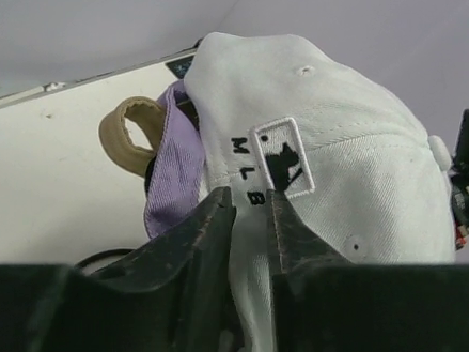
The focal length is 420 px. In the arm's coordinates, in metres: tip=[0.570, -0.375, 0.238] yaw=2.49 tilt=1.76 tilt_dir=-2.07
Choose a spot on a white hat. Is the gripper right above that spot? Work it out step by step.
White hat: at (295, 123)
Going straight down, the gripper lands at: (247, 198)
Error right in the picture ≈ 0.001 m
Error up in the picture ≈ 0.018 m
Picture right, in the arm's axes = (cos(yaw), sin(yaw)) = (cos(2.49), sin(2.49)) = (-0.795, 0.606)
Picture up, in the arm's axes = (-sin(yaw), cos(yaw)) = (-0.606, -0.795)
Move = error right * picture right + error up * picture up = 0.001 * (-0.795, 0.606) + 0.018 * (-0.606, -0.795) = (-0.012, -0.014) m
New position = tip + move = (0.570, -0.375) + (-0.012, -0.014) = (0.558, -0.389) m
Distance to move = sqrt((-0.012)^2 + (-0.014)^2) = 0.018 m
Lined up (within 0.02 m)? 0.018 < 0.02, so yes
